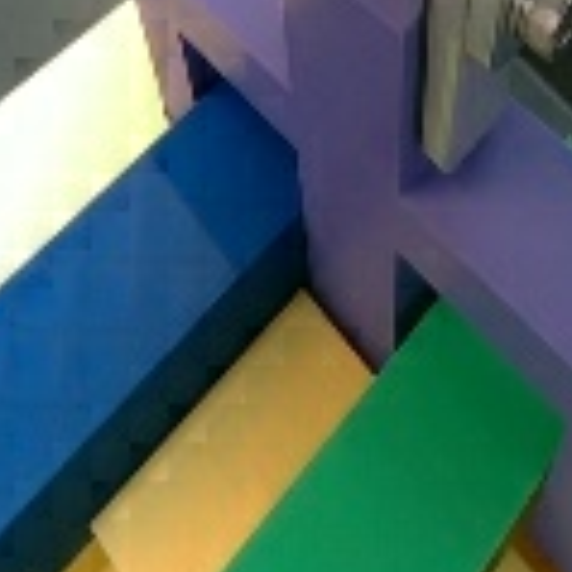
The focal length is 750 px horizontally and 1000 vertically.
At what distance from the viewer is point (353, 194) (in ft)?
0.53

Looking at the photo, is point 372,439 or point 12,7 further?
point 12,7

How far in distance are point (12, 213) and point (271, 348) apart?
80 millimetres

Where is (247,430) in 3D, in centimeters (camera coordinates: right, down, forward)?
(-0.9, 2.7, 19.2)

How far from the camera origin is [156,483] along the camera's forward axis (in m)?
0.19

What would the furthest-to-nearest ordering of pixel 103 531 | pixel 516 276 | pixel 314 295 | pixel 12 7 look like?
pixel 12 7 → pixel 314 295 → pixel 103 531 → pixel 516 276

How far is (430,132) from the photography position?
0.437ft

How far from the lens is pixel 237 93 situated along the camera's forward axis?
0.642 ft

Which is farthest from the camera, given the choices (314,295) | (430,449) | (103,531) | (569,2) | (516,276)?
(314,295)

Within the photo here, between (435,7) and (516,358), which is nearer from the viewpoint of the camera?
(435,7)

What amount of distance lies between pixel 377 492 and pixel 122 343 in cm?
6.1

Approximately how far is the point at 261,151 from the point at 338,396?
0.05 metres

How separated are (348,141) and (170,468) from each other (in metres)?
0.08

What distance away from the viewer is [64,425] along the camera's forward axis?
165 millimetres

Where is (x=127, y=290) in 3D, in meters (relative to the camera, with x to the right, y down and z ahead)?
(-0.036, 0.001, 0.177)

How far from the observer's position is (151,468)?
0.19 m

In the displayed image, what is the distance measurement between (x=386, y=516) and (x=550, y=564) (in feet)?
0.19

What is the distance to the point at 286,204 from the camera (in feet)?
0.60

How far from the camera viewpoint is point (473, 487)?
0.517 feet

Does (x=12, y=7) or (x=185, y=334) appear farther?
(x=12, y=7)

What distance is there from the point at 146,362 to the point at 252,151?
0.05m

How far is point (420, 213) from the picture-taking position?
146 mm

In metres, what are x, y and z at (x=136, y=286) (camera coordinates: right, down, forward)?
(-0.034, 0.000, 0.177)
